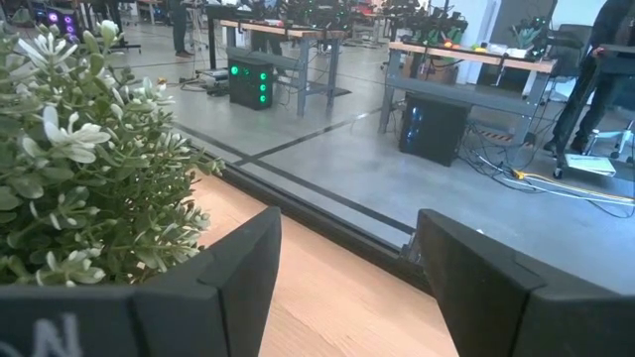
On which side, left or right, of the fingers is the bushy potted plant? Tell me briefly.

left

